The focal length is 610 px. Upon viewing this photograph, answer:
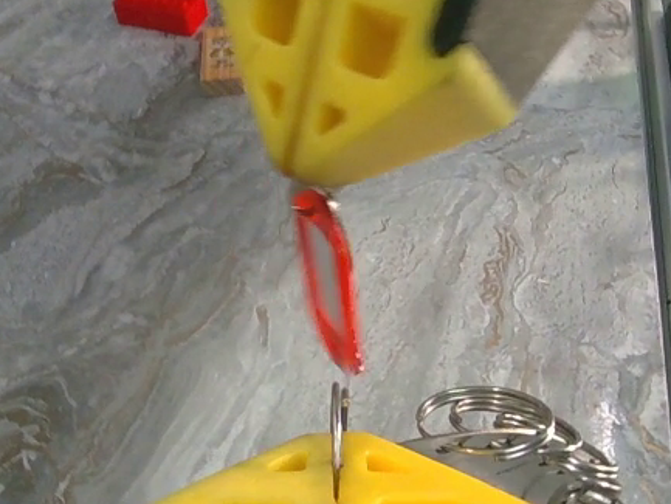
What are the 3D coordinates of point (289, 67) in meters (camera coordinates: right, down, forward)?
(-0.008, -0.031, 0.101)

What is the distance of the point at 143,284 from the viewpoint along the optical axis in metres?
0.325

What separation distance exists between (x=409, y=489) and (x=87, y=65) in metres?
0.440

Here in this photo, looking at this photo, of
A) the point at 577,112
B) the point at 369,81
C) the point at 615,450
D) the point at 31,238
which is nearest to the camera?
the point at 369,81

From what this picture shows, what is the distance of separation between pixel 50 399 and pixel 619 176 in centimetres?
33.8

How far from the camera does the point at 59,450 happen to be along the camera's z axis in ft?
0.896

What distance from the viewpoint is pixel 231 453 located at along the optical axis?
27.2 centimetres

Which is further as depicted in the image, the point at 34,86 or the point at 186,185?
the point at 34,86

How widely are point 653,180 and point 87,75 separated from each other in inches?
15.11

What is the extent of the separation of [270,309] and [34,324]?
122mm

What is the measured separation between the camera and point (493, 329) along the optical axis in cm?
30.7

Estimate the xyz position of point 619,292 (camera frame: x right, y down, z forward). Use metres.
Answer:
(0.148, 0.021, 0.319)

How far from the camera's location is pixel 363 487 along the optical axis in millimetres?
74

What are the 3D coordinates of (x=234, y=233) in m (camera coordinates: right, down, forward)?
(-0.057, -0.011, 0.345)

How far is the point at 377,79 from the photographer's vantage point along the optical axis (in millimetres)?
93

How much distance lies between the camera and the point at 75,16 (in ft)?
1.552

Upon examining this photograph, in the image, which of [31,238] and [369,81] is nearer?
[369,81]

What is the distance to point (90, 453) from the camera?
272 millimetres

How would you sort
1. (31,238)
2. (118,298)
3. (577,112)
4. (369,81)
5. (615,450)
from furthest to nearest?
(577,112) → (31,238) → (118,298) → (615,450) → (369,81)

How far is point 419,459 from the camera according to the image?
0.266 feet

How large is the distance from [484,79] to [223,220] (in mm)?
272

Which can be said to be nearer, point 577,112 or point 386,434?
point 386,434

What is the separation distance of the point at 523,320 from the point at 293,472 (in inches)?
9.95
